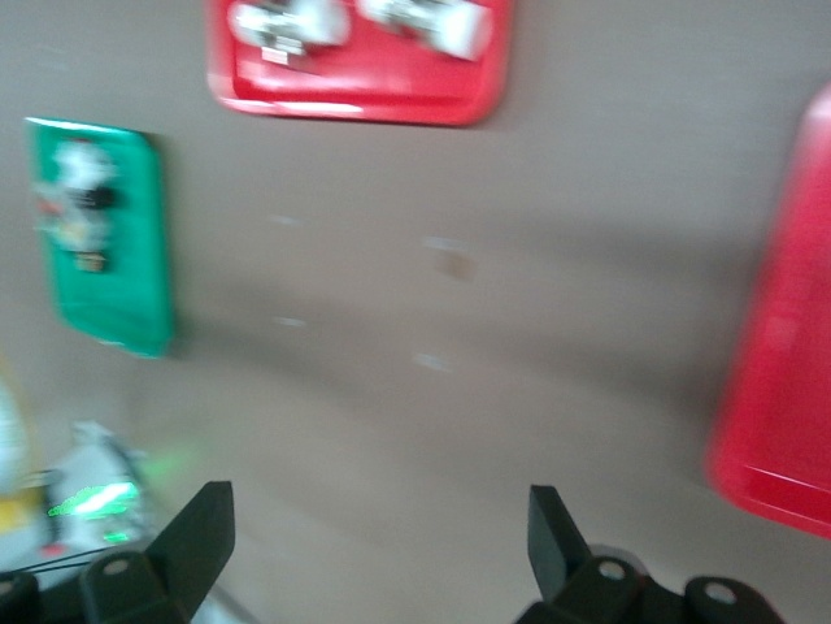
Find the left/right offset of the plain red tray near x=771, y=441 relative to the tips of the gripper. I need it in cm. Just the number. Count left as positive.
-30.2
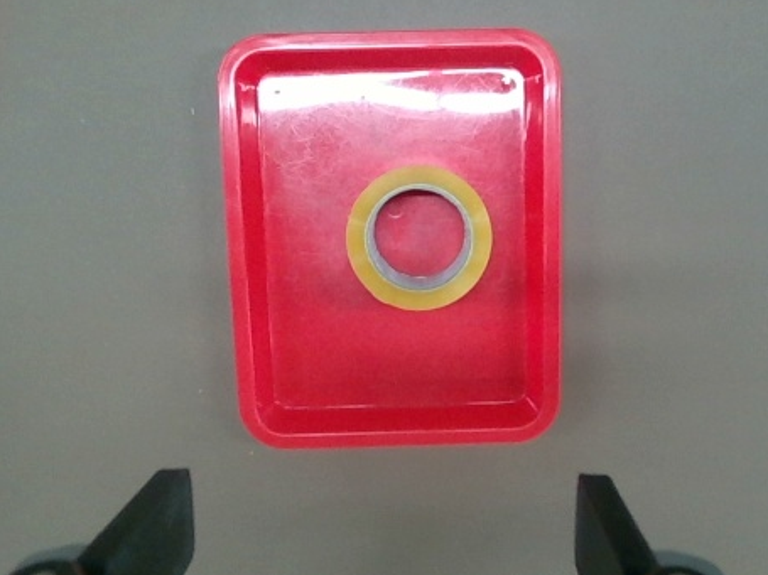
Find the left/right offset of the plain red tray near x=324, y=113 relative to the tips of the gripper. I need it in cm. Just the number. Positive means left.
+7.4
